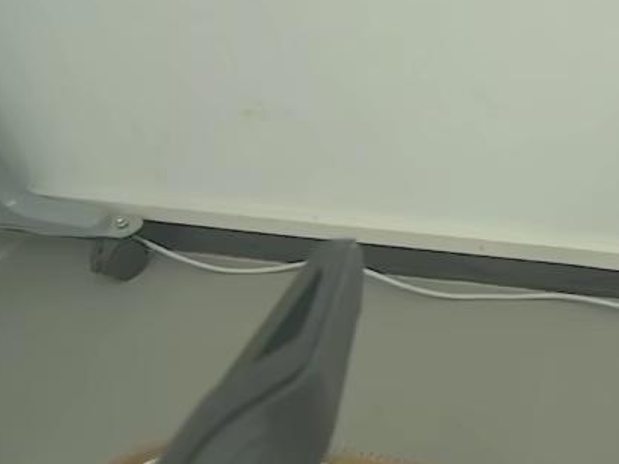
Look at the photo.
Which object has the greater depth, the surface at 256,46 or the surface at 297,328? Reply in plain English. The surface at 256,46, it's more distant.
How far away from the viewer does the surface at 520,380 sit? I need it in cm. No need to be exact. Reply in plain English. 77 centimetres, roughly.
Does the surface at 596,421 lie farther from the camera than the surface at 359,111? (Y/N) N.
camera to the surface at 582,244 distance pls
I need it in cm. No need to be exact. Reply in plain English. Somewhere near 82 centimetres.
How far does the camera sit from the surface at 384,80? I need it in cm. No need to be exact. Reply in plain English. 80 centimetres.
If you stretched a string from the surface at 582,244 straight to the surface at 359,111, how long would it be? I need it in cm. No need to be exact. Reply in plain English. ~31 centimetres
